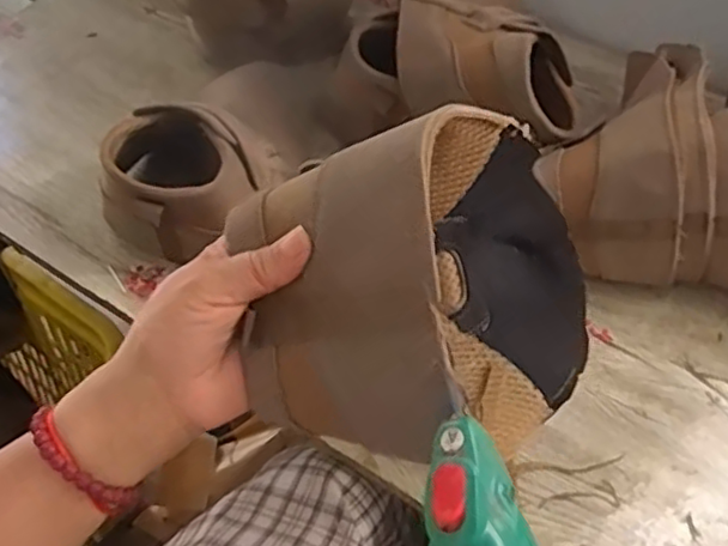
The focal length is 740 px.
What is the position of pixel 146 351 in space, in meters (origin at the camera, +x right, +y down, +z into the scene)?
(-0.100, 0.036, 0.339)

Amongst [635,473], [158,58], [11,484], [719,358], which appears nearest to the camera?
[11,484]

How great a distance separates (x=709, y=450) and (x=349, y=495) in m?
0.29

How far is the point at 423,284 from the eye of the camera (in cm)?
30.6

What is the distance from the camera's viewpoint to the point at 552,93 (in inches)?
26.50

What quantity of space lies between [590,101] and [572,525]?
0.51 m

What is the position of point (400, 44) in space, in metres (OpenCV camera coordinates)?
(0.033, -0.209, 0.677)

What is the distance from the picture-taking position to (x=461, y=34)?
0.66 m

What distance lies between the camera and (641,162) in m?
0.58

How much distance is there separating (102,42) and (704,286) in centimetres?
71.4

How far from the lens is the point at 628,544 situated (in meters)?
0.53

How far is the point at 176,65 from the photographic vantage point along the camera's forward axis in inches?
34.18

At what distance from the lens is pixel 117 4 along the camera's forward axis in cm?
91.5

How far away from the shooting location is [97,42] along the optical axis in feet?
2.88

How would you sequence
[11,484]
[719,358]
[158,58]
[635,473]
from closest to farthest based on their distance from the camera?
[11,484], [635,473], [719,358], [158,58]

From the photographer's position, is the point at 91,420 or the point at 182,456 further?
the point at 182,456

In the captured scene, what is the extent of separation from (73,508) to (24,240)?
1.285 feet

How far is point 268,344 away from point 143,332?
0.191 ft

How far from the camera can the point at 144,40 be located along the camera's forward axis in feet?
2.92

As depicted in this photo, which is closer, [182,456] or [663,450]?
[663,450]

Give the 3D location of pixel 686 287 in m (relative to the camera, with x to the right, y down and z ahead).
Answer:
(0.298, 0.014, 0.682)

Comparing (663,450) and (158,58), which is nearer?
(663,450)

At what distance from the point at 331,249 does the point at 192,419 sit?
0.11 m
